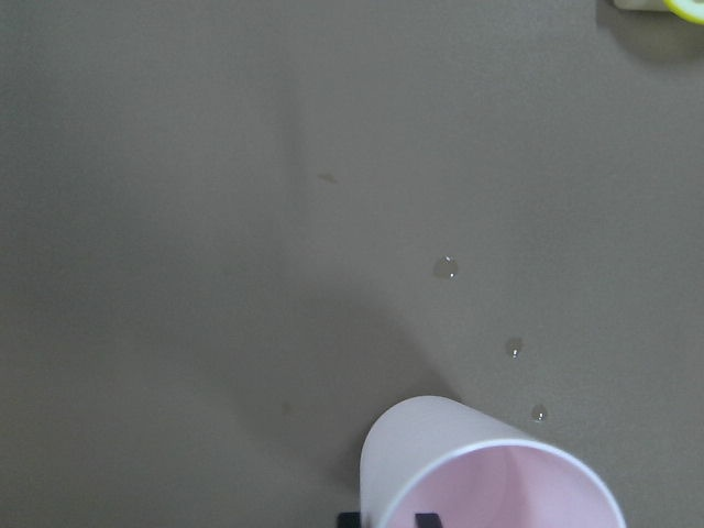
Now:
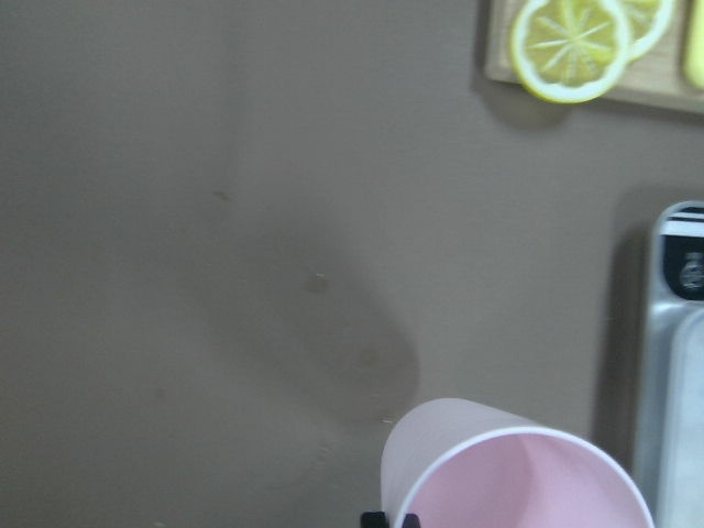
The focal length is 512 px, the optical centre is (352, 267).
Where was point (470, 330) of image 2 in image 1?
out of view
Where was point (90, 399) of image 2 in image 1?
[287, 438]
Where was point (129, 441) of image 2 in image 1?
[336, 481]
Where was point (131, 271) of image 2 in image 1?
[310, 282]
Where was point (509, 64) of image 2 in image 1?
out of view
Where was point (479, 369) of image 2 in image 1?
out of view
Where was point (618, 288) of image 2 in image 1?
out of view
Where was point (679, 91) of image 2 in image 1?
out of view
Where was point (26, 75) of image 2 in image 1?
[162, 73]
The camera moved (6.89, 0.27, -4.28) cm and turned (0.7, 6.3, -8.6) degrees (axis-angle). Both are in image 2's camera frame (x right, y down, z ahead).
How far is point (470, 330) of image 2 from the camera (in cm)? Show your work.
Same point in image 1: out of view, so can't triangulate
Estimated depth ≈ 29.1 cm
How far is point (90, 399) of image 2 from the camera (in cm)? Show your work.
Same point in image 1: (287, 438)
Lens distortion: small
Corrected for the turn = (287, 438) rotated by (-0.7, -6.3, 8.6) degrees = (202, 433)
Disparity in x = 202 − 90 = 112 px
Pixels from centre = 202 − 352 = -150 px
Depth = (focal length × move right − pixels from centre × move ahead) / disparity = (512 × 6.89 − (-150) × (-4.28)) / 112 = (3527.68 − 642) / 112 = 2885.68 / 112 = 25.8 cm
